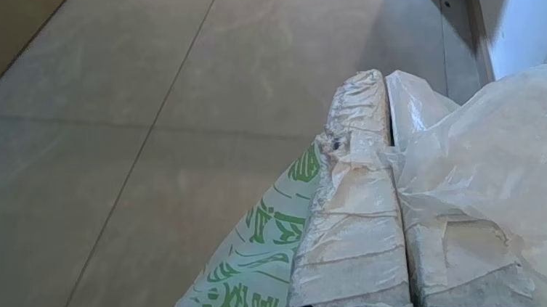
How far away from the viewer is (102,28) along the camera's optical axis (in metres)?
1.263

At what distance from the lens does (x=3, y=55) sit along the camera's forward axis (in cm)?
117.2

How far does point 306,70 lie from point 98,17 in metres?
0.603

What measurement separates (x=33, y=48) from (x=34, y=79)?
0.393 feet

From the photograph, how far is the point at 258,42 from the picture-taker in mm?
1166

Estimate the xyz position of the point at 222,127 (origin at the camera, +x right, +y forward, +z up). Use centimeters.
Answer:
(-10.3, 100.5, 5.6)

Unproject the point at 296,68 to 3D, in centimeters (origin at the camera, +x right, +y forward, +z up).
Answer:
(5.5, 109.0, 19.9)

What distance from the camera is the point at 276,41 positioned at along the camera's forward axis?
1.159 metres

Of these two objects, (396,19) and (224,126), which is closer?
(224,126)

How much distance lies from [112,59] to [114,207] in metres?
0.430

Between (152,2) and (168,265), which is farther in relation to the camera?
(152,2)

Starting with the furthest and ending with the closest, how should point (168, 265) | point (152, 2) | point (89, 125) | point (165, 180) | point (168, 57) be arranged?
point (152, 2)
point (168, 57)
point (89, 125)
point (165, 180)
point (168, 265)

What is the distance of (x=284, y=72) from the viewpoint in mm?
1087

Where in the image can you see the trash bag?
(517, 177)

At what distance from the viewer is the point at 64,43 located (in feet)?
4.060

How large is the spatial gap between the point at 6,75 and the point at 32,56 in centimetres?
7.3

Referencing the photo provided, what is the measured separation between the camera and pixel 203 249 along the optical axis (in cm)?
83.9

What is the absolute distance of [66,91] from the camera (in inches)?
44.34
